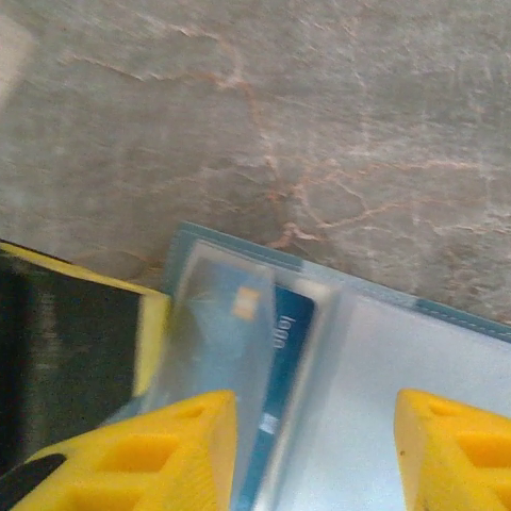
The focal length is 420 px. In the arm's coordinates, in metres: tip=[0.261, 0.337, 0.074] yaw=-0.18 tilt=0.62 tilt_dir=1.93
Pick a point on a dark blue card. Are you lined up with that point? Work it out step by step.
Dark blue card: pixel (289, 351)
Going straight down, the gripper lands at: (369, 363)
Gap right in the picture ≈ -0.030 m
Gap up in the picture ≈ 0.003 m
Picture right, in the arm's axes = (cos(yaw), sin(yaw)) = (cos(-0.18), sin(-0.18)) = (0.984, -0.179)
Picture up, in the arm's axes = (-sin(yaw), cos(yaw)) = (0.179, 0.984)
Move = gap right * picture right + gap up * picture up = -0.030 * (0.984, -0.179) + 0.003 * (0.179, 0.984) = (-0.029, 0.008) m
Goal = tip + move = (0.261, 0.337) + (-0.029, 0.008) = (0.232, 0.345) m
Distance to move = sqrt((-0.029)^2 + 0.008^2) = 0.030 m
Lined up (within 0.02 m)? 0.030 >= 0.02, so no
